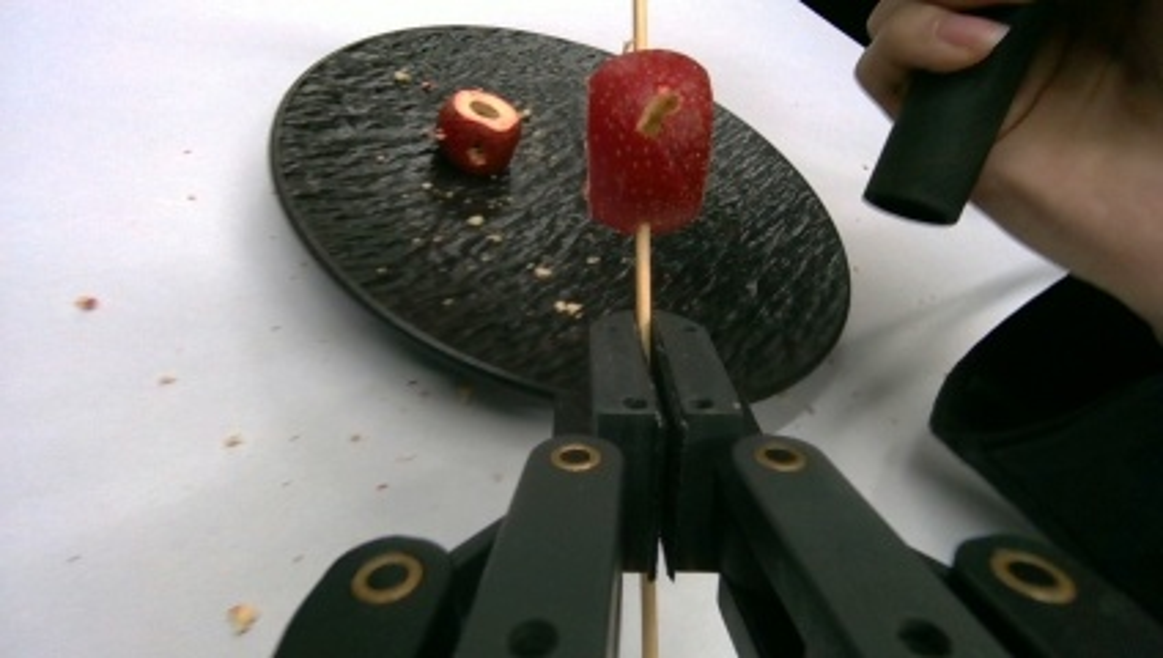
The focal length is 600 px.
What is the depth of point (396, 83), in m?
0.23
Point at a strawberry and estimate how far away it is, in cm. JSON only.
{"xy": [478, 122], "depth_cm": 20.4}
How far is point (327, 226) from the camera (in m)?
0.16
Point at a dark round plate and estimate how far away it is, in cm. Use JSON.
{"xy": [478, 261], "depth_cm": 18.6}
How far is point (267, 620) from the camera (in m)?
0.12
